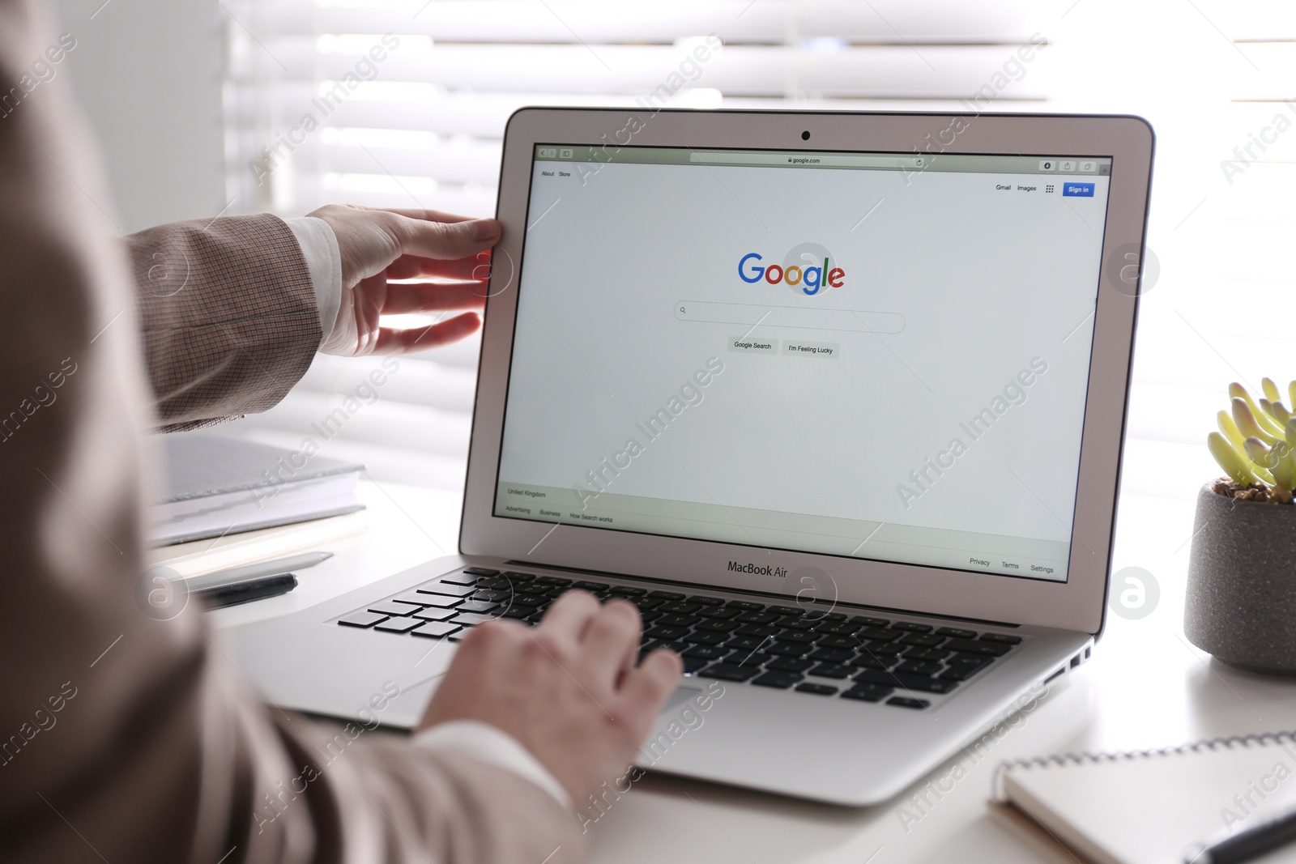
depth from camera for the laptop at pixel (x=782, y=432) 72.1 cm.
depth from camera for the notebook at pixel (x=245, y=487) 82.5 cm.
depth from camera for the laptop keyboard 65.5 cm.
depth from camera for the beige blazer sleeve at pixel (x=222, y=315) 76.7 cm.
depth from camera for the spot at pixel (x=1011, y=229) 69.1 cm.
